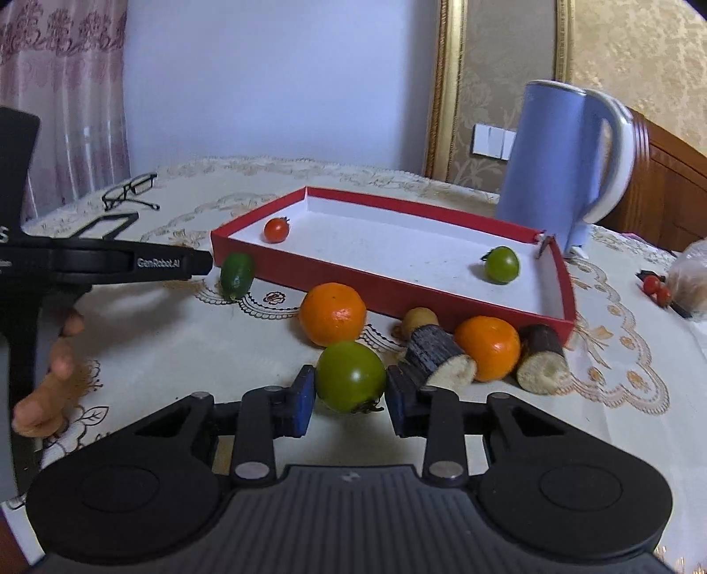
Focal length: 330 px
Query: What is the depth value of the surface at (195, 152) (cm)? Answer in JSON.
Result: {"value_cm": 106.9}
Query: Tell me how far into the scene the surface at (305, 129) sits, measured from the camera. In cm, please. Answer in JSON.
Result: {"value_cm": 97.4}
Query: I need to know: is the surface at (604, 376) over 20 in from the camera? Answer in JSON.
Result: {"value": false}
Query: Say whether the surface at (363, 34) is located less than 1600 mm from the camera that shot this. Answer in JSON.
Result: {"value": true}
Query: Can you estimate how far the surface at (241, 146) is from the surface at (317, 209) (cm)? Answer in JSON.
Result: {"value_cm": 80.6}
